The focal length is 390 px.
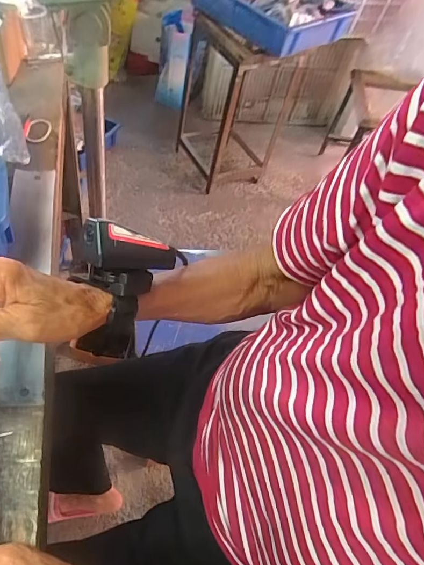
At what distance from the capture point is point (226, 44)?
1330 mm

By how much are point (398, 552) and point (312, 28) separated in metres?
1.327

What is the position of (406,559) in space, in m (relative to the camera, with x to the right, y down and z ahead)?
(0.099, 0.148, 0.204)

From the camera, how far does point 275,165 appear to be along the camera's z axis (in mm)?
1767

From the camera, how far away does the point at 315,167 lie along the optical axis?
72.75 inches

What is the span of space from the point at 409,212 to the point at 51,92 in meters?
0.624

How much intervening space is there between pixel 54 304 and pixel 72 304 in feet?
0.047

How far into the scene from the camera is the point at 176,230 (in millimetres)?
1478

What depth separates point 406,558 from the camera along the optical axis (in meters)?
0.204

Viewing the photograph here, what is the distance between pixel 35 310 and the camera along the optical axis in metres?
0.228

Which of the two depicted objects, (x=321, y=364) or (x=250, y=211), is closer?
(x=321, y=364)

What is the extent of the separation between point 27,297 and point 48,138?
0.423 metres

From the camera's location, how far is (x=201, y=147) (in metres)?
1.801

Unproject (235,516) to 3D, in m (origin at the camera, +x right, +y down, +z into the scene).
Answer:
(0.018, 0.203, 0.309)

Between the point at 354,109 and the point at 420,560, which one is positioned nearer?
the point at 420,560

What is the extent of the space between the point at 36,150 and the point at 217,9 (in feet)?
3.375

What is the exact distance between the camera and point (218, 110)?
1.972 meters

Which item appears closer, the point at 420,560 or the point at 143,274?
the point at 420,560

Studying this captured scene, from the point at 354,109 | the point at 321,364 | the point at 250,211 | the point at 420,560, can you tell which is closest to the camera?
the point at 420,560

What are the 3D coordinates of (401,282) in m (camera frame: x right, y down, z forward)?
(0.096, 0.006, 0.242)

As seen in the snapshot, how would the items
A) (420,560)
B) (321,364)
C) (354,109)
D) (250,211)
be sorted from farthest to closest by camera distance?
(354,109) → (250,211) → (321,364) → (420,560)

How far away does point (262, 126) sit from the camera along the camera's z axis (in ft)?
6.633

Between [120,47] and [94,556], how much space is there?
84.16 inches
